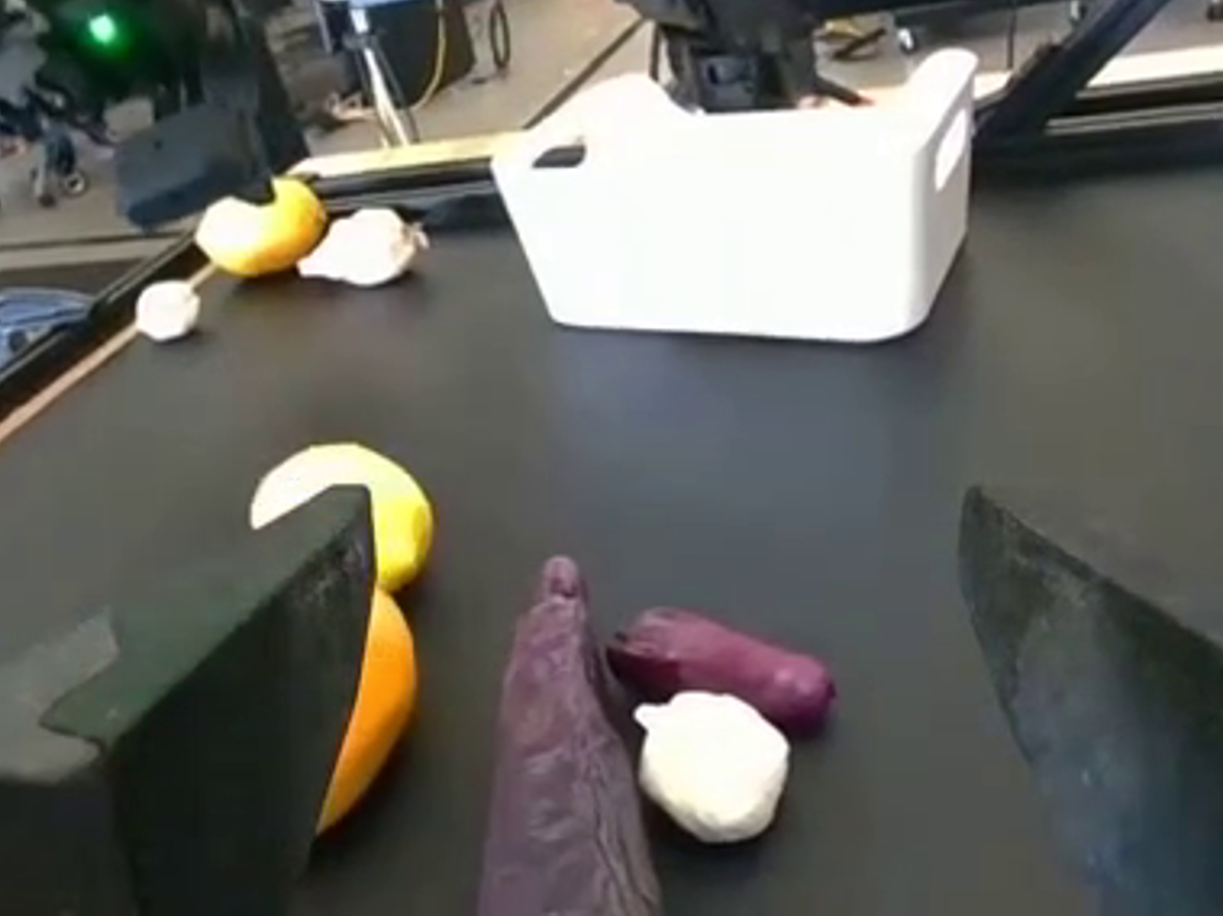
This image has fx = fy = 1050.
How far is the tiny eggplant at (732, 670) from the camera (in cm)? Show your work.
Physical span ~ 5.9 cm
Edges: (612, 640), (837, 697)
Span in pixels = sqrt((837 - 612)**2 + (697 - 640)**2) = 232 px
Distance from the camera = focal length * physical span / span in pixels = 1050 * 5.9 / 232 = 26.7 cm
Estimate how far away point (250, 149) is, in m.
0.482
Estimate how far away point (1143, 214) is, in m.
0.465
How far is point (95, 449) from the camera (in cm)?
49.6
